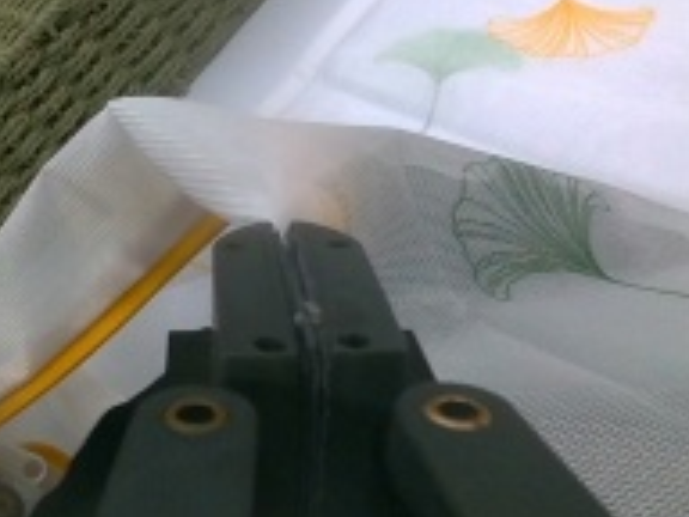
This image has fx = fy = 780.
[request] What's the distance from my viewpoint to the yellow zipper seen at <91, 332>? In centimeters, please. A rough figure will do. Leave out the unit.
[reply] 17
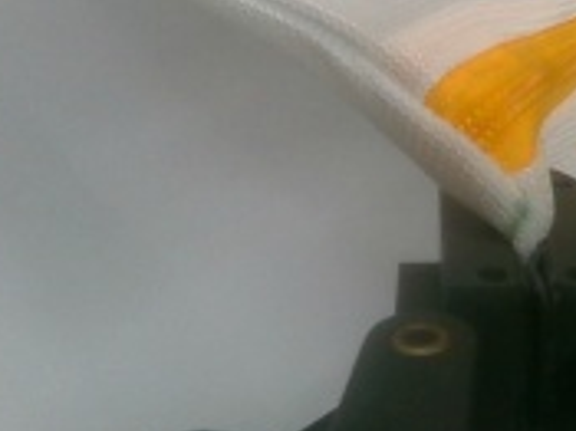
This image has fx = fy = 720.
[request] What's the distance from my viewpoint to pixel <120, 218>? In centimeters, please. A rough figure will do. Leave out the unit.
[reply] 17
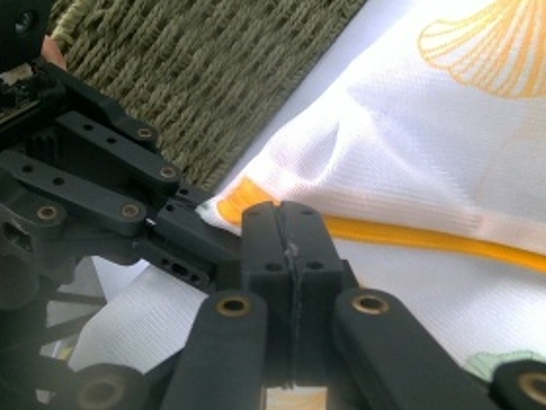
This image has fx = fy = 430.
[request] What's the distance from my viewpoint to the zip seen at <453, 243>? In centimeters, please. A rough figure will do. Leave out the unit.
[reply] 15
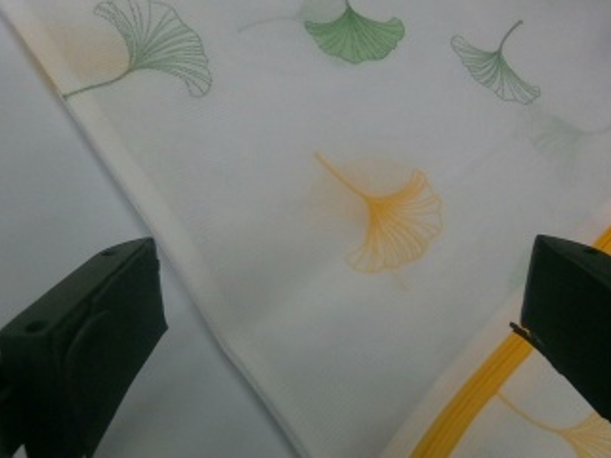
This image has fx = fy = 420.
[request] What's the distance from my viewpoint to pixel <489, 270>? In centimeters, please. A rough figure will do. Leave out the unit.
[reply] 18
